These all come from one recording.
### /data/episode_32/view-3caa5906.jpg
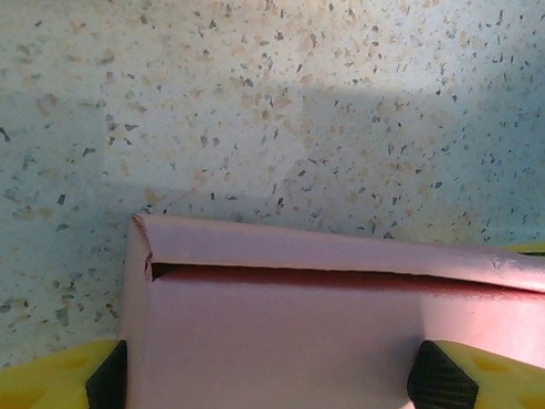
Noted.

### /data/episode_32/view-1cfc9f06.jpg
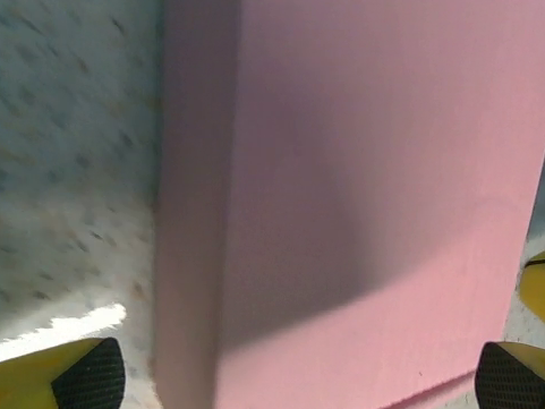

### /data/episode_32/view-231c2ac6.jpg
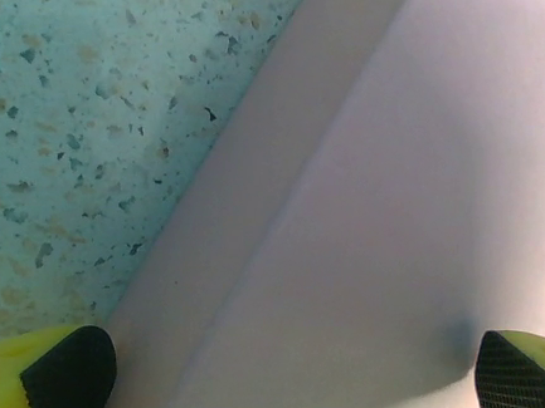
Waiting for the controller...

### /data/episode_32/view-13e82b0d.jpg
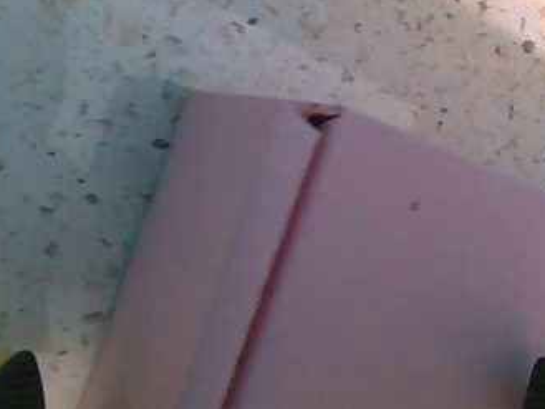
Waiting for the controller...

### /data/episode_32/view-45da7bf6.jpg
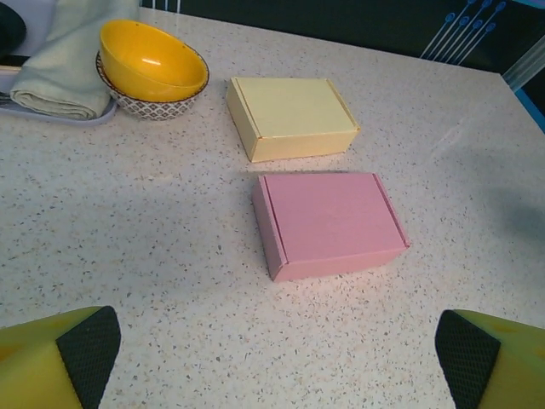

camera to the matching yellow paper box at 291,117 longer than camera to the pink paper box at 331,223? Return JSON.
{"estimate": true}
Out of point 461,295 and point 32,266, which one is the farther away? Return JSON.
{"estimate": "point 461,295"}
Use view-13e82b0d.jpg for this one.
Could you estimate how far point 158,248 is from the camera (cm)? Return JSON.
{"estimate_cm": 9.7}
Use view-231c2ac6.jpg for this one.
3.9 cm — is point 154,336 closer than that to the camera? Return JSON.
{"estimate": false}
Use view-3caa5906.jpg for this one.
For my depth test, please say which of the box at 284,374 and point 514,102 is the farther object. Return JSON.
{"estimate": "point 514,102"}
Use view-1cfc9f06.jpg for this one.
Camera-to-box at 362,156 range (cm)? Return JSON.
{"estimate_cm": 9.4}
